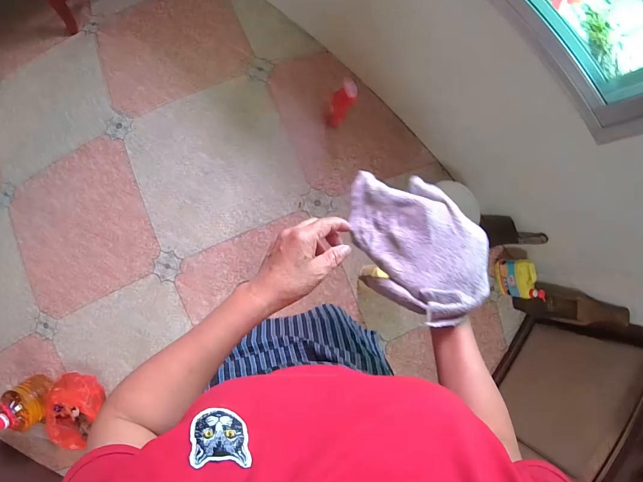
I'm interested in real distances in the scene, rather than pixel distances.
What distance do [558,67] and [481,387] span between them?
29.86 inches

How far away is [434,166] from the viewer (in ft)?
4.717

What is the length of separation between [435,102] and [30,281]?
64.52 inches

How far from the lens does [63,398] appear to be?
96.5 centimetres

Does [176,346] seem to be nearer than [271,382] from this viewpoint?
No

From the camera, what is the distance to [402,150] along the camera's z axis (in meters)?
1.385

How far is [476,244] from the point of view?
491 mm

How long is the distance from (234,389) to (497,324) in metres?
1.481

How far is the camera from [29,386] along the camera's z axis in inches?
37.03

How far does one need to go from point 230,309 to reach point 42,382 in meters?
1.295

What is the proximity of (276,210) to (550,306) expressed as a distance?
1124 millimetres

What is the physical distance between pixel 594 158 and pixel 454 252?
67.1 centimetres

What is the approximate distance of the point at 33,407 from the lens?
35.57 inches

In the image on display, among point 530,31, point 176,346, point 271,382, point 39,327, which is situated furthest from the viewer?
point 39,327

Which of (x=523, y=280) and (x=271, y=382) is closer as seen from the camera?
(x=271, y=382)

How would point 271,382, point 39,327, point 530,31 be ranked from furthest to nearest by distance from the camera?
point 39,327, point 530,31, point 271,382

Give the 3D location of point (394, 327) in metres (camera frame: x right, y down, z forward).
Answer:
(0.285, 0.330, 1.385)

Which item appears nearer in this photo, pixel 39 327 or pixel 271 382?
pixel 271 382

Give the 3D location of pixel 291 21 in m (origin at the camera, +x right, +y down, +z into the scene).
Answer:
(-0.117, -0.918, 1.337)

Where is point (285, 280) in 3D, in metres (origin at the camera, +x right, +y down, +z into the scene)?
(-0.037, 0.040, 0.373)

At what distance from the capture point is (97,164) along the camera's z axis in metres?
1.187

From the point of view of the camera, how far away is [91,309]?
116.2 cm

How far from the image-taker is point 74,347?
1.146 m
